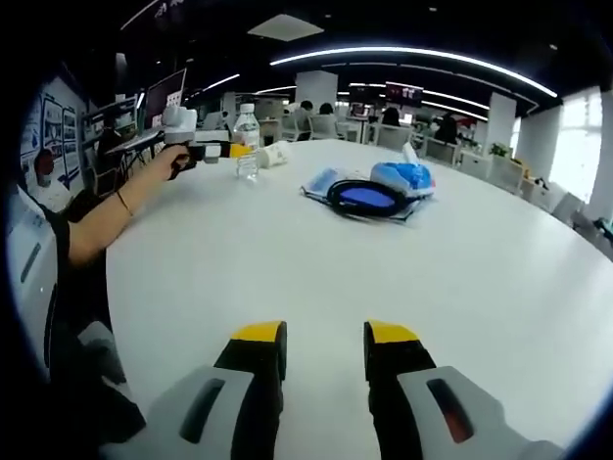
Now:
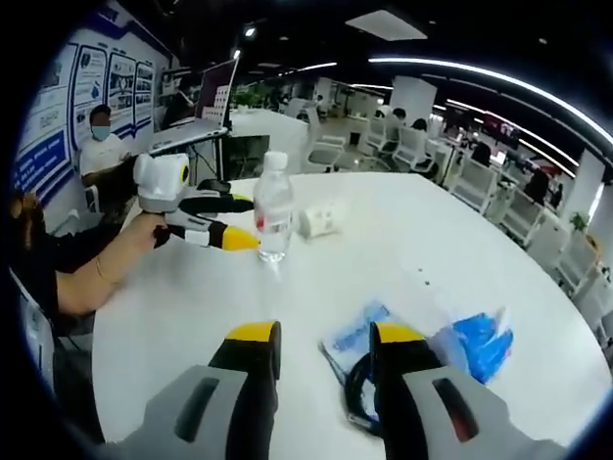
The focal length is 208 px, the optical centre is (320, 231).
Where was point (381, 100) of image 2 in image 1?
[286, 100]
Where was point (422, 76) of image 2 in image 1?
[323, 67]
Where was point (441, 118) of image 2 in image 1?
[346, 104]
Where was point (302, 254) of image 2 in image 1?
[268, 173]
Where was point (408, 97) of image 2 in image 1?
[312, 89]
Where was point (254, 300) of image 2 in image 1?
[249, 191]
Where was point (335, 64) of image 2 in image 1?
[238, 75]
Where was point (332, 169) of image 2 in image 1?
hidden
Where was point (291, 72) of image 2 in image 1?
[197, 94]
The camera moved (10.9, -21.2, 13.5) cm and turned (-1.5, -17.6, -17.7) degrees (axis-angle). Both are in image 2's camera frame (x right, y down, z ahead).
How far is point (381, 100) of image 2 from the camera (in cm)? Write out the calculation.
In image 1: (286, 100)
Lens distortion: too large to triangulate
Depth by eye ≈ 426.3 cm
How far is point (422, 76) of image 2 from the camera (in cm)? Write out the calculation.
In image 1: (323, 67)
Lens distortion: too large to triangulate
Depth by eye ≈ 359.5 cm
